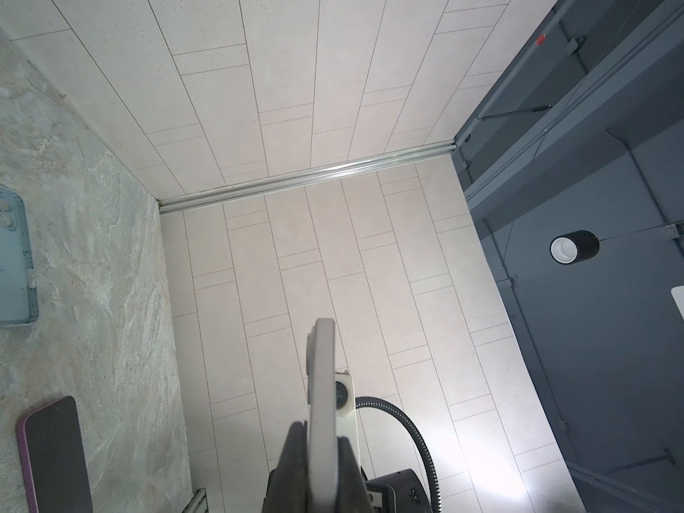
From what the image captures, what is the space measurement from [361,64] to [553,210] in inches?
116.36

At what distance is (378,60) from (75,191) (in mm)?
613

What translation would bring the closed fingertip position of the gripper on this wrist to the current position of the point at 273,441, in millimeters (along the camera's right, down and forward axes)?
(-168, 396, 616)

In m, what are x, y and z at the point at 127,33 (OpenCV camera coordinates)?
(-0.339, -0.329, 0.430)

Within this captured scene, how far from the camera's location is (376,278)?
866 mm

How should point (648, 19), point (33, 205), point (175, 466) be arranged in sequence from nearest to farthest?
1. point (33, 205)
2. point (175, 466)
3. point (648, 19)

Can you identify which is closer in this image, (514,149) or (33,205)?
(33,205)

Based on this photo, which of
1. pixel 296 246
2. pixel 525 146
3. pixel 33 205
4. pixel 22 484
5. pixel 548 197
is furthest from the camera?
pixel 548 197

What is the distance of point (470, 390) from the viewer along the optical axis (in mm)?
822

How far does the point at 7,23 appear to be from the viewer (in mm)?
361

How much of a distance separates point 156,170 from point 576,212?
10.421ft

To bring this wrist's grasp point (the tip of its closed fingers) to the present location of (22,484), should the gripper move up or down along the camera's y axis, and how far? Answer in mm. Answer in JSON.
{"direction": "down", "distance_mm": 157}

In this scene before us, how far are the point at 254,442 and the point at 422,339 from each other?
52.6 centimetres

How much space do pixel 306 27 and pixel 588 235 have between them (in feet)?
6.589

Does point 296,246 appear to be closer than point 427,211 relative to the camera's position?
Yes

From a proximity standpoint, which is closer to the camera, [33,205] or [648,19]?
[33,205]

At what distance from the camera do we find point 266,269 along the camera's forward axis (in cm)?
82.8

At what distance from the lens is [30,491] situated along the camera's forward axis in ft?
0.779

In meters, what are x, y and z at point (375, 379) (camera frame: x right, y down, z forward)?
(0.087, 0.317, 0.786)

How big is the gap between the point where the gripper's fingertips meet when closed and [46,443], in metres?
0.378

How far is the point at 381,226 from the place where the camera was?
2.996 feet

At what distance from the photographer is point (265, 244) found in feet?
2.783

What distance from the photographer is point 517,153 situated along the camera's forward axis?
257.4cm

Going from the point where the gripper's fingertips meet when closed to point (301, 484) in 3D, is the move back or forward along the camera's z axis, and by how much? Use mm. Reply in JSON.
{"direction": "back", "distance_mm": 27}

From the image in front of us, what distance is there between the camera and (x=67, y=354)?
1.084 ft

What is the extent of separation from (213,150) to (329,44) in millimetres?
356

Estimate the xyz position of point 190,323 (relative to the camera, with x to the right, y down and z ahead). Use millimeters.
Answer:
(-426, 177, 748)
